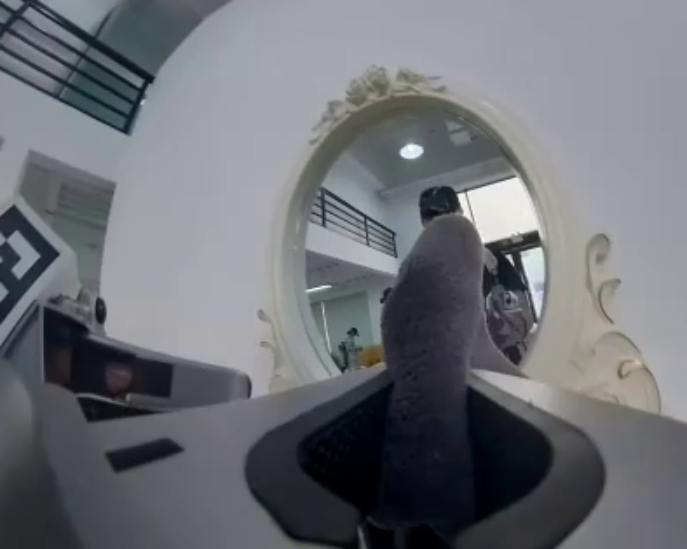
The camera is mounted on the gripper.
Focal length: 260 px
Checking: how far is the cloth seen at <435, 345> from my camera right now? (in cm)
9 centimetres
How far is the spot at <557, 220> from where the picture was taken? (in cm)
26 centimetres
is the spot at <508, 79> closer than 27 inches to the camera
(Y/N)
Y
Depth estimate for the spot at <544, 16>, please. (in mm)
273 millimetres
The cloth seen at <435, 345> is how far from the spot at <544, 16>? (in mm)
664 millimetres
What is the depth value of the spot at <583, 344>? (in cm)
24 centimetres
